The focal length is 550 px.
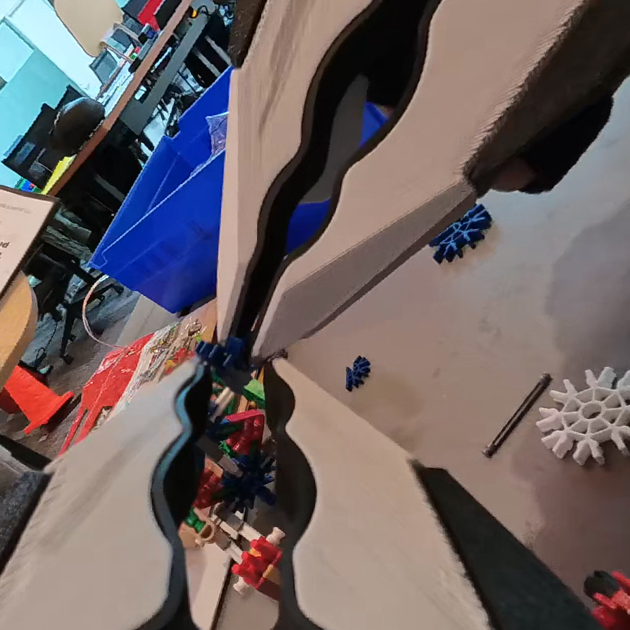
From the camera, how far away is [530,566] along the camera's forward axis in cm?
7.6

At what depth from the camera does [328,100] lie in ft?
0.467

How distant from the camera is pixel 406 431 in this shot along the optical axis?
269mm

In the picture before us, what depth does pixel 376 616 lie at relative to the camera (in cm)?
6.5

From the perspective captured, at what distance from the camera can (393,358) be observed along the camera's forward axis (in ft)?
1.020

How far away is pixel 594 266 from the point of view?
0.265 m
